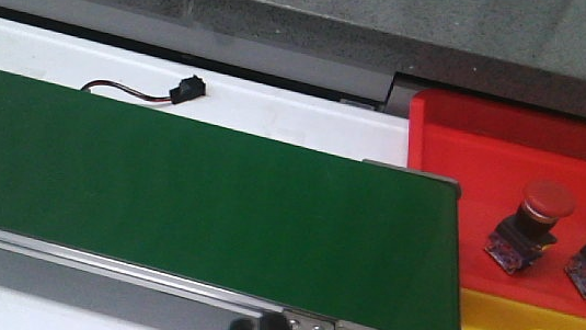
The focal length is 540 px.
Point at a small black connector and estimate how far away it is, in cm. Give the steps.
Position in the image: (190, 88)
Opposite edges: (170, 94), (204, 83)
Size in pixels = √((204 - 170)² + (94 - 83)²) = 36 px
Real size ≈ 3.8 cm
Distance from the camera = focal length × real size / size in pixels = 540 × 3.8 / 36 = 57.0 cm
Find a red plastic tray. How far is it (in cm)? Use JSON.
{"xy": [496, 147], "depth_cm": 56.9}
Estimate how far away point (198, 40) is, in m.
0.591
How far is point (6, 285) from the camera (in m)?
0.397
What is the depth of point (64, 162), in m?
0.388
